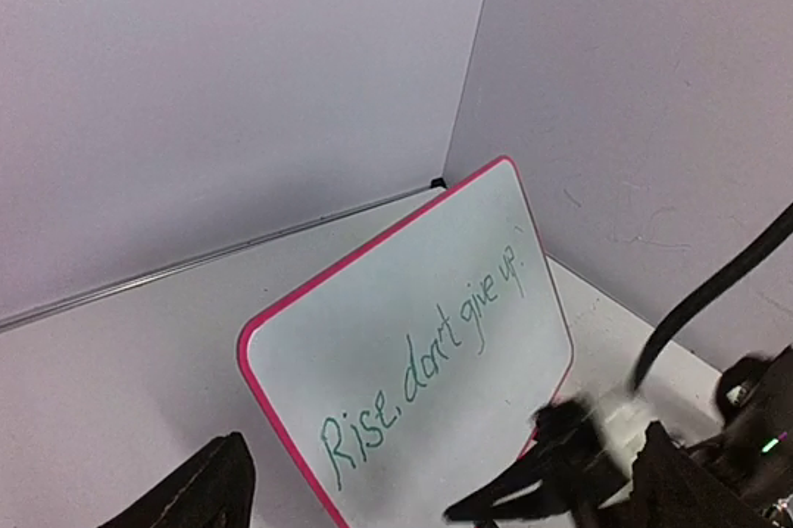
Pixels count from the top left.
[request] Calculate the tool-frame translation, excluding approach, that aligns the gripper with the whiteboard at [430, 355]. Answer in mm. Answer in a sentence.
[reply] You'd move 13mm to the left and 199mm down.
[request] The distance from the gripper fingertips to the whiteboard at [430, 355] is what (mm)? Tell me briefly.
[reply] About 325mm from the whiteboard at [430, 355].
